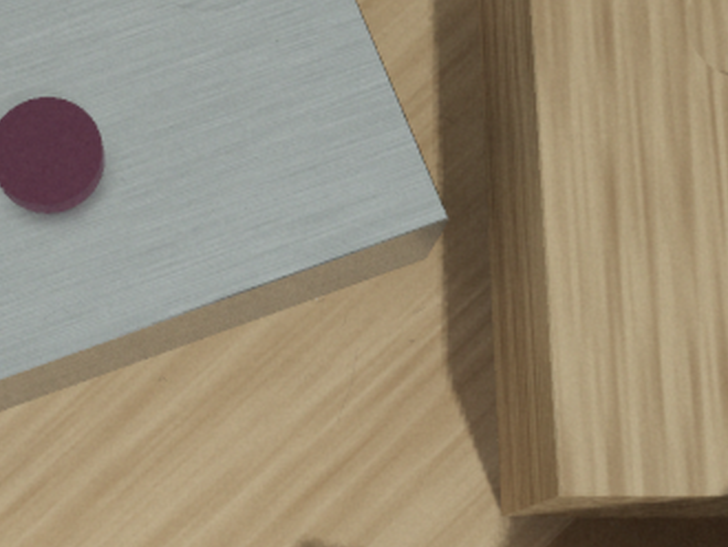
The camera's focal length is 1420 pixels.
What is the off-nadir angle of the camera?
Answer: 15°
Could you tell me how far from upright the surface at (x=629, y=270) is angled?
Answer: 90°
